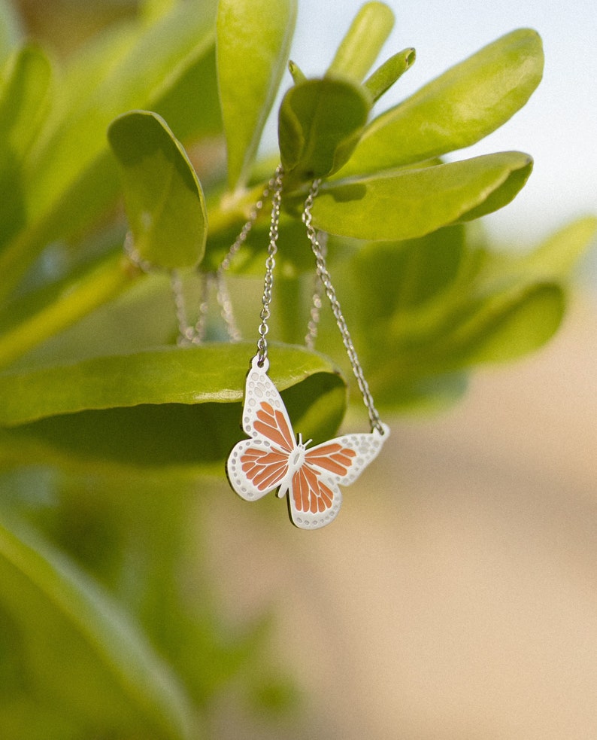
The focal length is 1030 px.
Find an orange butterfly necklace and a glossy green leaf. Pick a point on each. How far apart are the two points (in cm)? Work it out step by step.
Orange butterfly necklace: pixel (271, 415), depth: about 18.9 cm
Glossy green leaf: pixel (419, 197), depth: about 17.2 cm
Offset in the image plane: about 4.5 cm
Depth offset = 18.9 - 17.2 = 1.7 cm
Total distance = sqrt(offset in the image plane^2 + depth offset^2) = sqrt(4.5^2 + 1.7^2) = 4.8 cm
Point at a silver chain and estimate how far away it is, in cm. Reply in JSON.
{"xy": [336, 308], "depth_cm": 20.5}
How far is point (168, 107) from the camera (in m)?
0.23
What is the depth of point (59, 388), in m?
0.19
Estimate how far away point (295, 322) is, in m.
0.26
